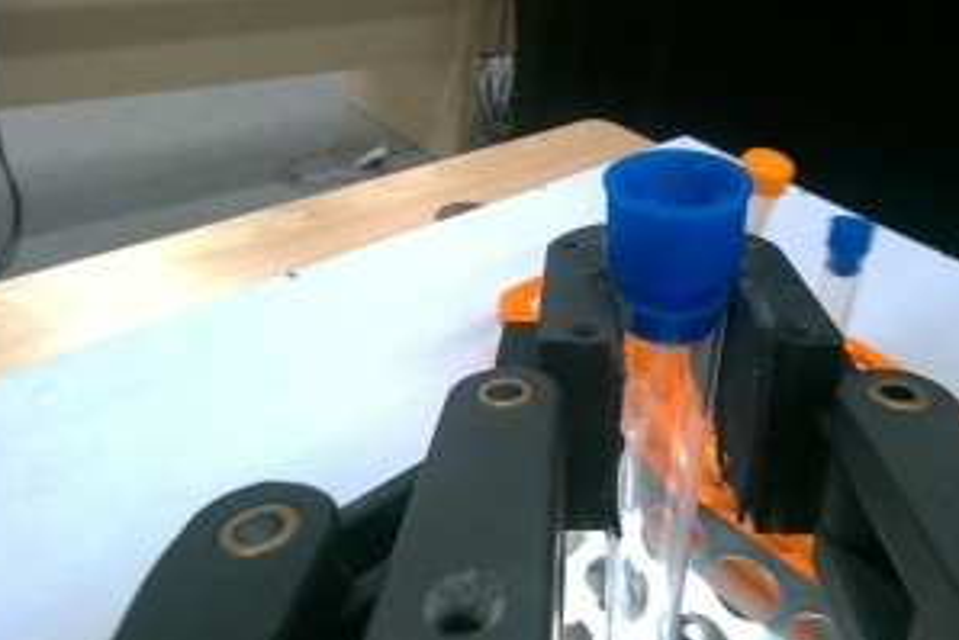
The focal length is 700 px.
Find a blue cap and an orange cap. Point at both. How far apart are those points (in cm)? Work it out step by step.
Blue cap: pixel (677, 188), depth ≈ 9.0 cm
Orange cap: pixel (767, 162), depth ≈ 28.4 cm
Gap across the image ≈ 7.1 cm
Depth gap = 28.4 - 9.0 = 19.4 cm
Total distance = √(gap across the image² + depth gap²) = √(7.1² + 19.4²) = 20.7 cm
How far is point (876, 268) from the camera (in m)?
0.496
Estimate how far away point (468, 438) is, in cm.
6.5
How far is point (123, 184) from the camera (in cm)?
168.2
